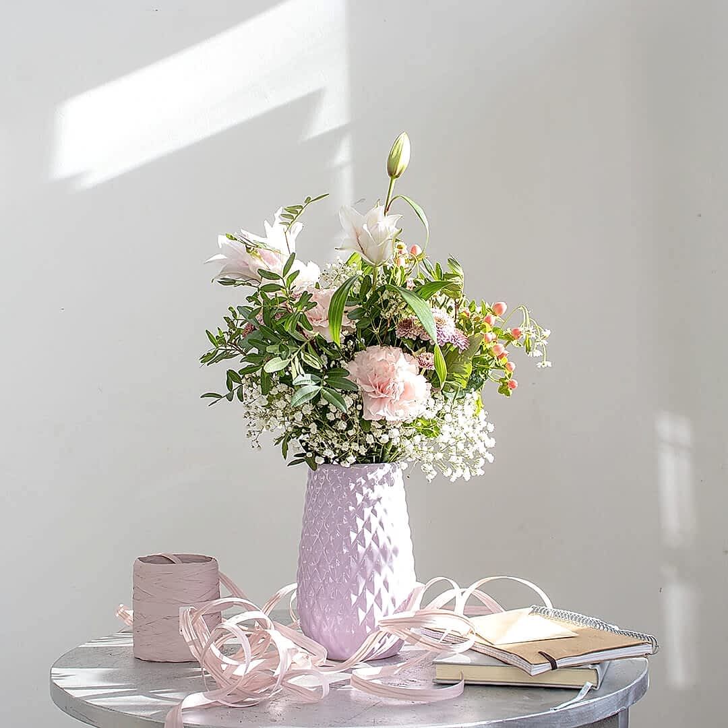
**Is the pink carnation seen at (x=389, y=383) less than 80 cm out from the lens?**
No

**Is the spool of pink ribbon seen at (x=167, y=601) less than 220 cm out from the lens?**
Yes

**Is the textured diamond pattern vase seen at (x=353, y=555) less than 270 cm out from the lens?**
Yes

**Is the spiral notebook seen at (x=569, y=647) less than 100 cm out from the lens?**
No

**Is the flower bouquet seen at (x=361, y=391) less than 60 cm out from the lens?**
No

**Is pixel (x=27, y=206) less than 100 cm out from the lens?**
No

